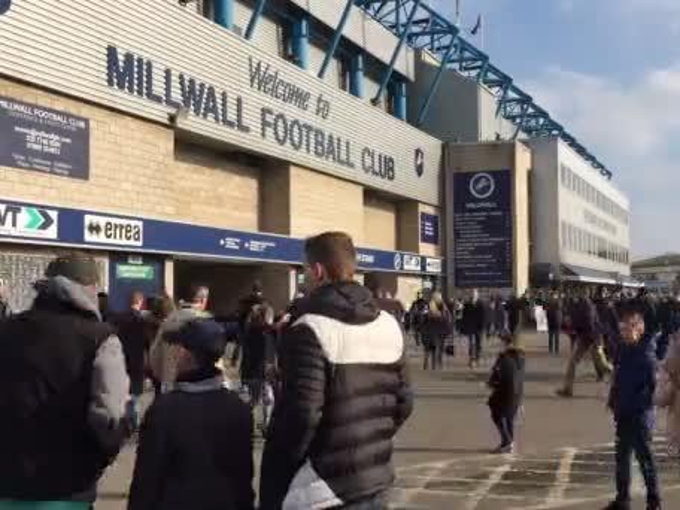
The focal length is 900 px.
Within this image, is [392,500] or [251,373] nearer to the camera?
[392,500]

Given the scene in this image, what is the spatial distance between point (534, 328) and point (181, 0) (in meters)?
19.5

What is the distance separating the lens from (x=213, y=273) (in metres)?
33.0

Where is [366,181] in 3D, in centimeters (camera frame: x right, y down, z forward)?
(111, -313, 3830)

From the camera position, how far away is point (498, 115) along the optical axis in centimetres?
5675

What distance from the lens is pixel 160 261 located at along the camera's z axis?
2369cm

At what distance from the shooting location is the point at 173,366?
343 centimetres

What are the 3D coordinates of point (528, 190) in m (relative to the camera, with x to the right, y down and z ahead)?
(11.39, -3.92, 54.09)

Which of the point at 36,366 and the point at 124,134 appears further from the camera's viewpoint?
the point at 124,134

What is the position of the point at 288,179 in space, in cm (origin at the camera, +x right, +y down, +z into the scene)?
(-182, -268, 3224)

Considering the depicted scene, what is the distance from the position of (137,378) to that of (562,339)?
86.7ft

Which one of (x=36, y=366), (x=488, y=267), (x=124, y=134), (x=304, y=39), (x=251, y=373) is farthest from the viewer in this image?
(x=488, y=267)

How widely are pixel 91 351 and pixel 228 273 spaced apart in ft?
96.5

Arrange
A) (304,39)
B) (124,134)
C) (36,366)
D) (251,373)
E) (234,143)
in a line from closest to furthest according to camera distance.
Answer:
(36,366) → (251,373) → (124,134) → (234,143) → (304,39)

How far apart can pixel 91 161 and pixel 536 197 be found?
1469 inches

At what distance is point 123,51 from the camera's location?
22.6 meters

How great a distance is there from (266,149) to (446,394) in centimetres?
1652

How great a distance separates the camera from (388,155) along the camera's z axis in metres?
40.8

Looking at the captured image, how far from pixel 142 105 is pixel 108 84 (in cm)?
150

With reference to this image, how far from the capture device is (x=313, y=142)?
111 feet

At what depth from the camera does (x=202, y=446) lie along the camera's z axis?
129 inches

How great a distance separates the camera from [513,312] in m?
22.0

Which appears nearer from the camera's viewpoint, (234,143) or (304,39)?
(234,143)
